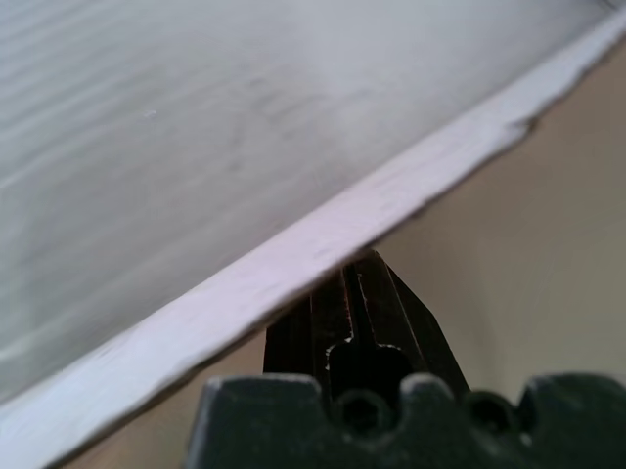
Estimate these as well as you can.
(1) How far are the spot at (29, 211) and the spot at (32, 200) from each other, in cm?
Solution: ~0.5 centimetres
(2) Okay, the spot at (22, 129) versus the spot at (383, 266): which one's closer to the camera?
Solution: The spot at (383, 266)
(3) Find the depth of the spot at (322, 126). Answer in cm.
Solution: ~14.7 centimetres
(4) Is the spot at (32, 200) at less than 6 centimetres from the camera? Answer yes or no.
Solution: No
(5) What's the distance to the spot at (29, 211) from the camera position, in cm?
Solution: ~14.7 centimetres
